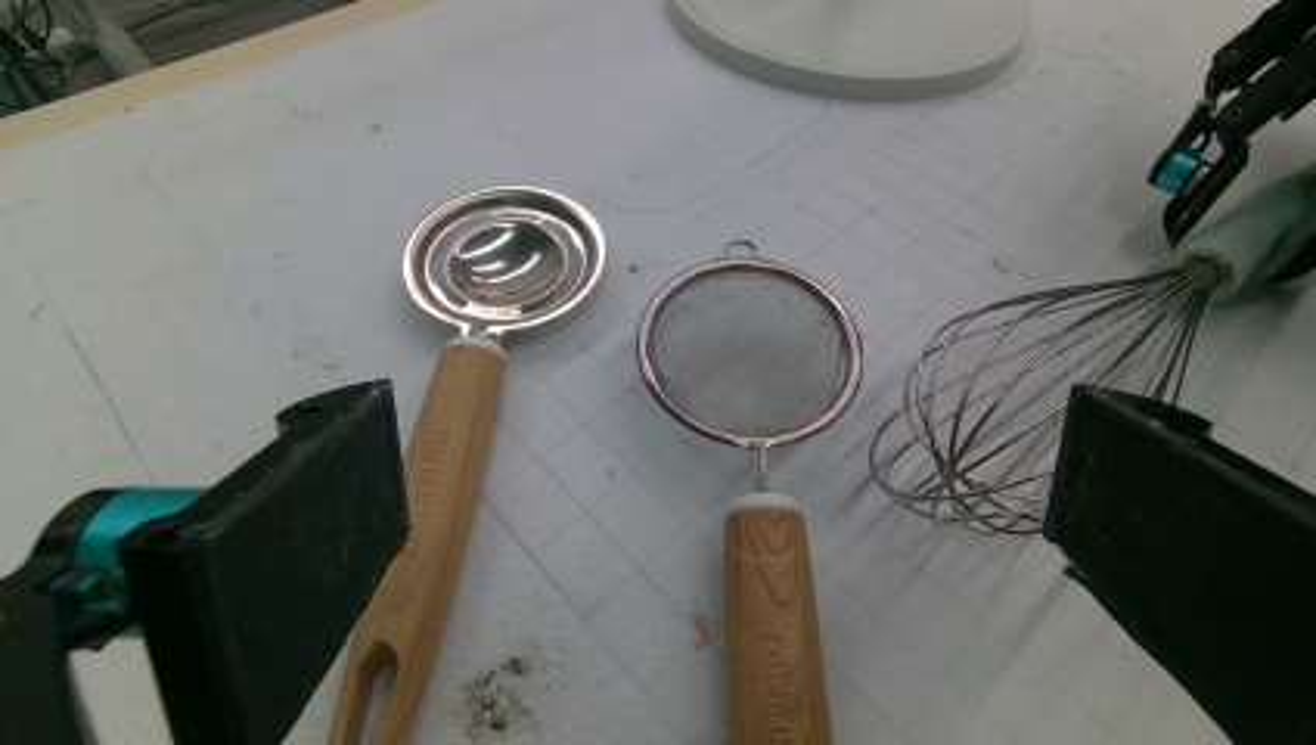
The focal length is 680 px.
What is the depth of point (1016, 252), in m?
0.272
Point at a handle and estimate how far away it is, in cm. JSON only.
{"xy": [774, 641], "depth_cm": 15.5}
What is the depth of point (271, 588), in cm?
6.3
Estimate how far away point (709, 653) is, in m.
0.176
